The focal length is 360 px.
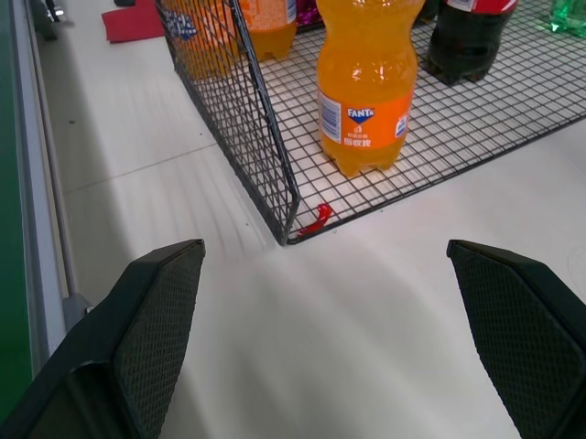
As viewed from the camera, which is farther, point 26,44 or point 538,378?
point 26,44

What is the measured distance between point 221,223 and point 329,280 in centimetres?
8.4

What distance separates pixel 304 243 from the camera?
0.775 feet

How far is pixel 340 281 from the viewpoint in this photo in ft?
0.72

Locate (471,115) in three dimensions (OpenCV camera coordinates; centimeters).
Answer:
(15.5, -9.2, 31.2)

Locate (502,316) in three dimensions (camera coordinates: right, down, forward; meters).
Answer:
(0.046, 0.021, 0.078)

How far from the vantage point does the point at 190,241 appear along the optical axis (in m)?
0.10

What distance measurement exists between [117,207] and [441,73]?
30.8cm

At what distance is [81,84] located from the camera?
14.04 inches

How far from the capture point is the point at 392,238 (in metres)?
0.24

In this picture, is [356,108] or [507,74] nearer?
[356,108]

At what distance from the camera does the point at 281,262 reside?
22.8 cm

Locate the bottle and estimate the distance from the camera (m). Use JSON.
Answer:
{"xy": [366, 87], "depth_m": 0.212}

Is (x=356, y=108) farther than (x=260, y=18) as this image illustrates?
No

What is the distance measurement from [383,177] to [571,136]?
16.4 centimetres

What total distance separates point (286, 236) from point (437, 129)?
0.17 m

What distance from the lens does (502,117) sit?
308mm

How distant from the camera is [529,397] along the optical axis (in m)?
0.07
